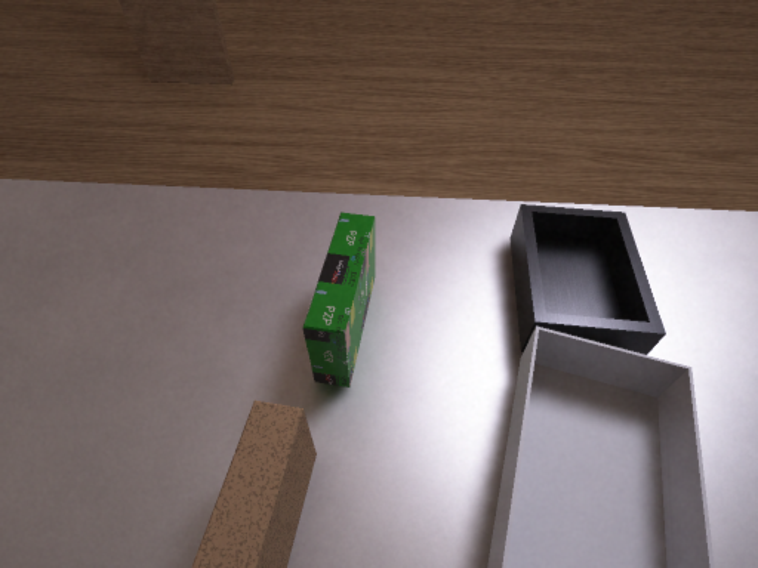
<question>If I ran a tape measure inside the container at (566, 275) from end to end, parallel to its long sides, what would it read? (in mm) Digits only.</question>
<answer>81</answer>
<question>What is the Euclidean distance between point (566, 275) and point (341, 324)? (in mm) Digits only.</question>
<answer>161</answer>
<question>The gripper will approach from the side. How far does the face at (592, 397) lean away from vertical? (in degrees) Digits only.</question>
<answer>90</answer>
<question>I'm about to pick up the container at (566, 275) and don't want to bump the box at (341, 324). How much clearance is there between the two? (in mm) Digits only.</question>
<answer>90</answer>
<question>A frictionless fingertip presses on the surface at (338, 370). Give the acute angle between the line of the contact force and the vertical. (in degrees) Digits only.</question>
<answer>90</answer>
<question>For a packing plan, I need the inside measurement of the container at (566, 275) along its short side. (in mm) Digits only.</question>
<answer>53</answer>
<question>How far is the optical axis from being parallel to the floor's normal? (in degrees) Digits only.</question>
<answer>39</answer>
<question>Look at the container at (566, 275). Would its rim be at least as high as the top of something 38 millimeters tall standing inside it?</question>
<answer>No</answer>
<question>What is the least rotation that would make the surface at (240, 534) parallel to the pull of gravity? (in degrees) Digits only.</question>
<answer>90</answer>
